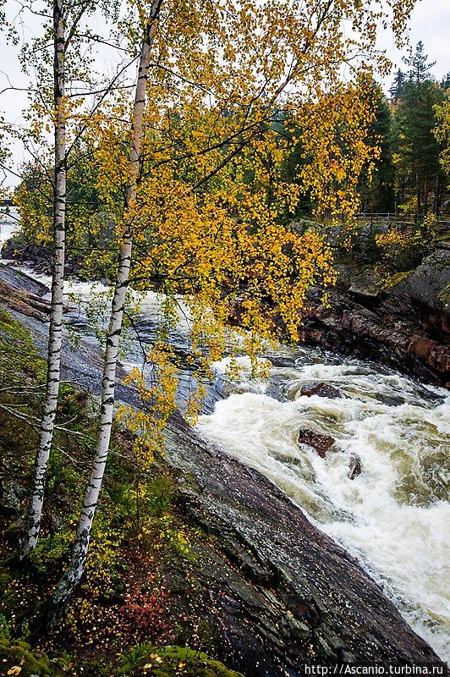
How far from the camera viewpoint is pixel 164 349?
6.90 metres

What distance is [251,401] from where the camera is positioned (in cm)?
1919

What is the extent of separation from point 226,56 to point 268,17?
788 millimetres

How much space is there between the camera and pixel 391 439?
15852 millimetres

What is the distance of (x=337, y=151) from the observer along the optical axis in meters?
6.28

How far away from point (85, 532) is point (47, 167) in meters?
5.62

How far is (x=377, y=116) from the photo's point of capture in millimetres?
39031

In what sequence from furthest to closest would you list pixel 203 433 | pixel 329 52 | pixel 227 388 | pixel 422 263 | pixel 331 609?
1. pixel 422 263
2. pixel 227 388
3. pixel 203 433
4. pixel 331 609
5. pixel 329 52

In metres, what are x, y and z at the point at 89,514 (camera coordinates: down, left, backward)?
(2.66, 2.06, -5.92)

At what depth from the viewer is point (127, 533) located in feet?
24.3

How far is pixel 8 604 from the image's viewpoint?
18.0 feet

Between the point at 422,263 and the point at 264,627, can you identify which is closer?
the point at 264,627

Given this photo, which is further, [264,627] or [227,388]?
[227,388]

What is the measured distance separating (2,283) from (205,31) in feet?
63.1

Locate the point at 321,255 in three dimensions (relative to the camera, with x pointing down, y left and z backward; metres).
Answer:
(-1.33, -1.56, -6.29)

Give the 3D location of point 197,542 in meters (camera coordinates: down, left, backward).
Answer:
(4.09, 0.55, -7.83)

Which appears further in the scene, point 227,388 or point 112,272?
point 227,388

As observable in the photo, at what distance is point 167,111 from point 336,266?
91.0 ft

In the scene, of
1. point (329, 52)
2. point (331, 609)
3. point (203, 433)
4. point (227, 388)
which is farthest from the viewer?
point (227, 388)

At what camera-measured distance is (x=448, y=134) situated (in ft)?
98.6

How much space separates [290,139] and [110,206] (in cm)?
315

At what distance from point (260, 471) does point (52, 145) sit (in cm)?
1053

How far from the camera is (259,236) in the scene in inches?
246
